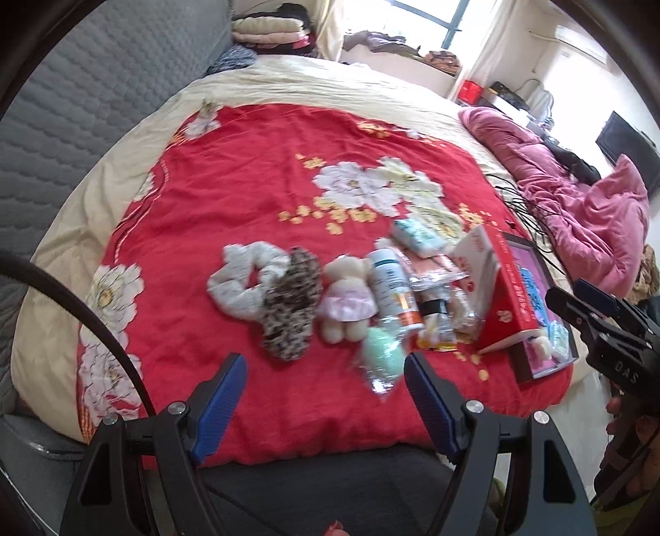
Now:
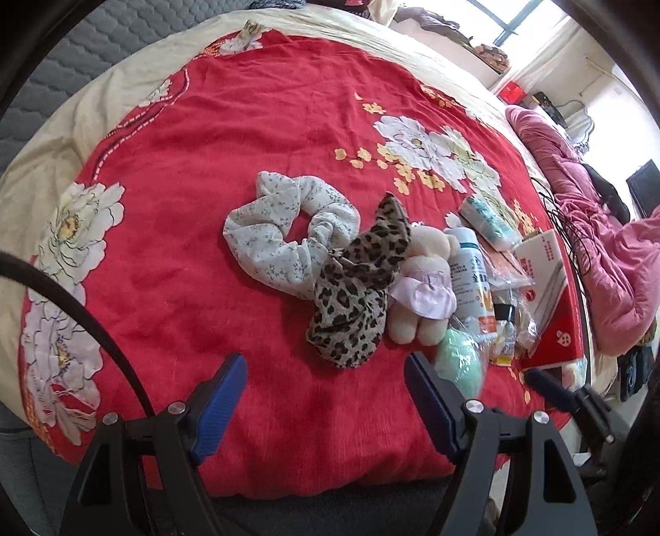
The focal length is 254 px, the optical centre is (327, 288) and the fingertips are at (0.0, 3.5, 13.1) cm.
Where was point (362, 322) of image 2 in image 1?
[289, 330]
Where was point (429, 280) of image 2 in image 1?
[346, 295]
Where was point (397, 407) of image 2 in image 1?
[335, 387]
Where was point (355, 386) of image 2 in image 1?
[303, 374]
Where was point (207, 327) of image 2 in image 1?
[205, 348]
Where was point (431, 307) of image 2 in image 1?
[347, 314]
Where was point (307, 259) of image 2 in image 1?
[258, 297]
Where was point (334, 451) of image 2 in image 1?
[291, 419]
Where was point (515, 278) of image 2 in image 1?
[441, 276]
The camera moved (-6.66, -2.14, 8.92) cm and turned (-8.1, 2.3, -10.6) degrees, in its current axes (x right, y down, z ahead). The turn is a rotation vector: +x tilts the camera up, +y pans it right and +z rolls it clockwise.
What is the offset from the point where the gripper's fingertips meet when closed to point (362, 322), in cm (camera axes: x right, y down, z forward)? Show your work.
Match in image 1: (289, 330)
Lens distortion: small
With the camera's turn undone = (289, 330) rotated by (8.1, -2.3, 10.6) degrees = (275, 286)
Shift in x = 275 - 362 = -87 px
Pixels from centre = 275 - 327 = -52 px
Depth = (focal length · move right - pixels from centre · move ahead) / shift = (254 · (-6.66) - (-52) · 8.92) / (-87) = (-1691.64 - (-463.84)) / (-87) = -1227.8 / (-87) = 14.1 cm
Right of the camera = (x - centre x) · depth / focal length = (362 - 327) · 14.1 / 254 = 1.9 cm
Down from the camera = (y - centre y) · depth / focal length = (322 - 288) · 14.1 / 254 = 1.9 cm
From the fingertips = (right, down, depth) - fingertips = (1.9, 1.9, 14.1) - (0.0, 3.5, 13.1) = (1.9, -1.6, 1.0) cm
Is that point where the fingertips would close? maybe
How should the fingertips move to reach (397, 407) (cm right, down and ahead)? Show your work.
Match in image 1: (335, 387)
Lens distortion: too large to triangulate
Depth ≈ 16.1 cm
Right of the camera ≈ 4.9 cm
Down from the camera ≈ 8.5 cm
From the fingertips = (right, down, depth) - fingertips = (4.9, 8.5, 16.1) - (0.0, 3.5, 13.1) = (4.9, 5.0, 3.0) cm
Is that point where the fingertips would close? no
